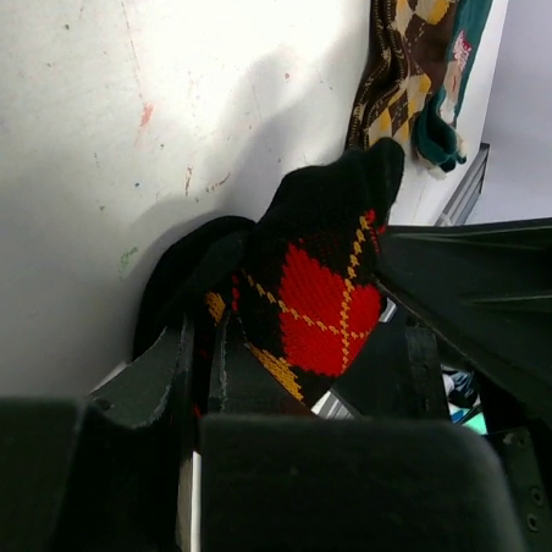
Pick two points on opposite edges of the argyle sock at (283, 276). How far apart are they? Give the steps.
True span ~ 5.3 cm
Edges: (251, 222), (341, 372)
Span in pixels = sqrt((341 - 251)**2 + (372 - 222)**2) = 175 px
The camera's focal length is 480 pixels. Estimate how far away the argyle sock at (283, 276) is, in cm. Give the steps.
Distance = focal length * true span / span in pixels = 480 * 5.3 / 175 = 14.5 cm
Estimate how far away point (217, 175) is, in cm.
15.9
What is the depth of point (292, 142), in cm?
19.3
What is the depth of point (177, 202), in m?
0.14
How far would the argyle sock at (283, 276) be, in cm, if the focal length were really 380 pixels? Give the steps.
Distance = focal length * true span / span in pixels = 380 * 5.3 / 175 = 11.5 cm
